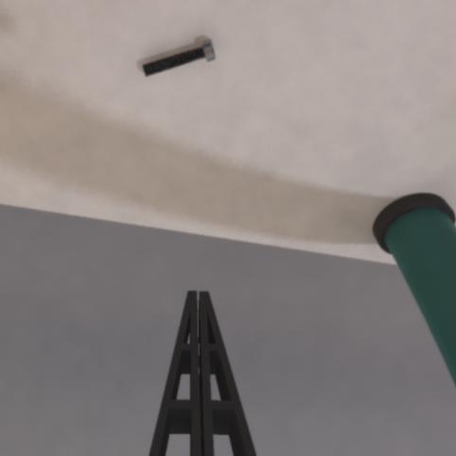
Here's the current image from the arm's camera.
How far must you still advance to be level with the bolt?
a. 190 millimetres b. 278 millimetres c. 130 millimetres
Answer: b
What about the surface at (x=35, y=92), within 200 millimetres of the jaw tips?
a. Yes b. No
Answer: b
On which side, left or right, of the fingers is the surface at (x=173, y=27)?
a. left b. right
Answer: a
does the gripper need to shift left to line up with the bolt
a. Yes b. No
Answer: a
